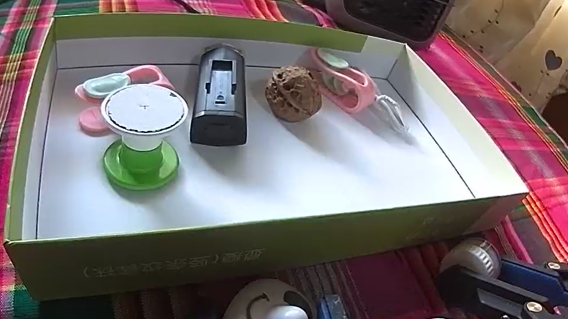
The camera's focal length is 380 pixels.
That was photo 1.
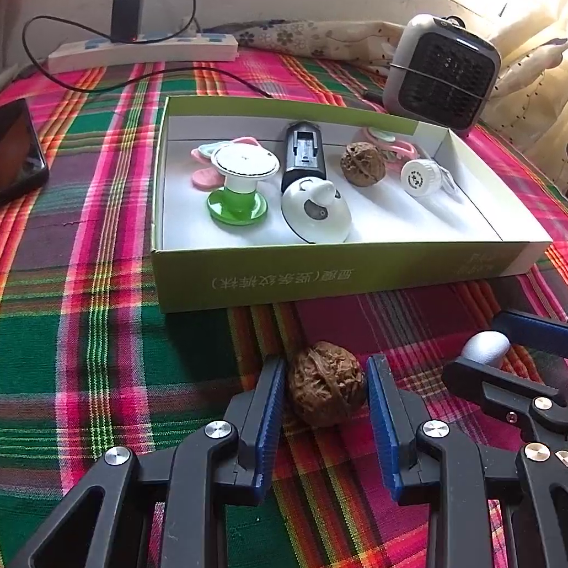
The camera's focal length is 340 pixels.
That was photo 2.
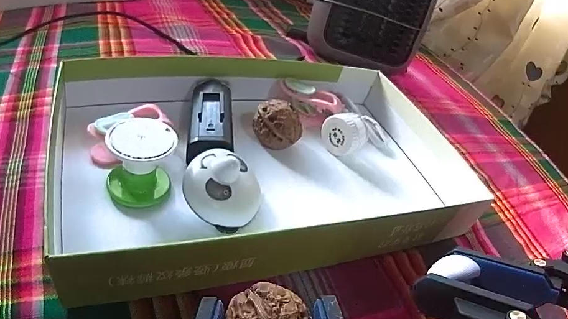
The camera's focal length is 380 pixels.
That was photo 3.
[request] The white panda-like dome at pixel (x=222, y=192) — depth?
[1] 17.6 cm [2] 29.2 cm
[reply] 1
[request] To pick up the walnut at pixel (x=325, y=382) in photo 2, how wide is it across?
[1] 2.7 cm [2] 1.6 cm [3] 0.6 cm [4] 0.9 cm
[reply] 1
